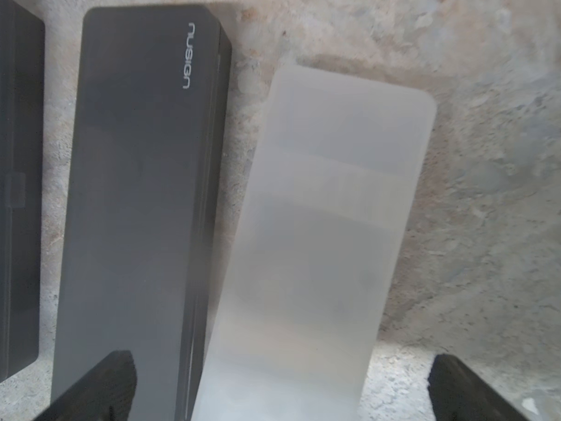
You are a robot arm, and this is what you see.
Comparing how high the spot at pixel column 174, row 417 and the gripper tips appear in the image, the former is lower.
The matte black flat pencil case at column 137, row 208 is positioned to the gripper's left.
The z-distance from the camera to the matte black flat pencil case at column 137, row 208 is 14.9cm.
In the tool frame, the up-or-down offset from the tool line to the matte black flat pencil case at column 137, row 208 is 1.1cm up.
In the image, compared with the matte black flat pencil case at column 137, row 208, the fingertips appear lower.
